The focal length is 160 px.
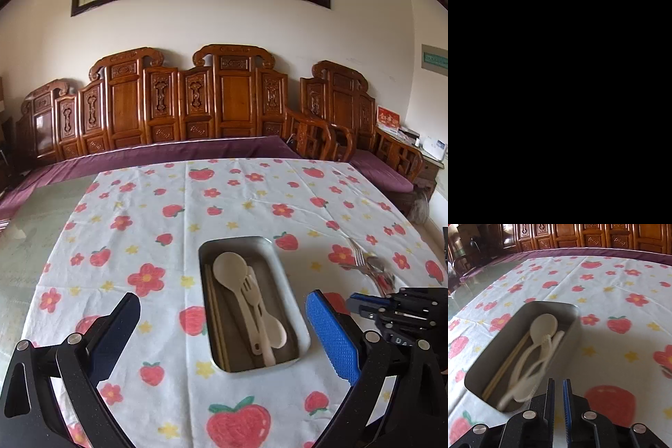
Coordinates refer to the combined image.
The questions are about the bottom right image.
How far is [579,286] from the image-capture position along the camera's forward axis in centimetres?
43.5

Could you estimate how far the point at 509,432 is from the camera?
62 mm

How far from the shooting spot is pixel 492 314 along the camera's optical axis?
1.398ft

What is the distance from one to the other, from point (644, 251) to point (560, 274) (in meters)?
0.834

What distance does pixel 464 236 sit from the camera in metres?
1.369

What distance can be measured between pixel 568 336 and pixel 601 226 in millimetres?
1222

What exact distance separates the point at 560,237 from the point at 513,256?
496mm

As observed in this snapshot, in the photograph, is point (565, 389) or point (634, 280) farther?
point (634, 280)

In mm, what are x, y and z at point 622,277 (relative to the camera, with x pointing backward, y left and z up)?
(-437, -190, 179)

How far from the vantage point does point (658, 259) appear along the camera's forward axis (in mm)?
795

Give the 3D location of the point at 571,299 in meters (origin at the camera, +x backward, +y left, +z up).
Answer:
(-0.392, -0.030, 0.092)

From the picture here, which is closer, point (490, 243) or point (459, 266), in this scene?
point (459, 266)

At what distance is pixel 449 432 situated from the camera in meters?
0.190

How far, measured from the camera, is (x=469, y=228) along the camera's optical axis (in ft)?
4.526

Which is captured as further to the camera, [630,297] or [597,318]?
[630,297]

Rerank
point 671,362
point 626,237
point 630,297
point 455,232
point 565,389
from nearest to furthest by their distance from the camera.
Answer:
point 565,389 < point 671,362 < point 630,297 < point 626,237 < point 455,232

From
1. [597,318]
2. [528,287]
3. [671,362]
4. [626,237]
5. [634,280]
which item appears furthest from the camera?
[626,237]

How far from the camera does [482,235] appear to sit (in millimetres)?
1593

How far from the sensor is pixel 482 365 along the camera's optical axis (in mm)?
235

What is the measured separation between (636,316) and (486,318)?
388 mm

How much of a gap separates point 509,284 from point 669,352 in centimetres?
55.4

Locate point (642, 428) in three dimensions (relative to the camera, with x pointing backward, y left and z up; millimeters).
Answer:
(-62, -42, -46)

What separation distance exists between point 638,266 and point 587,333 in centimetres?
39.0
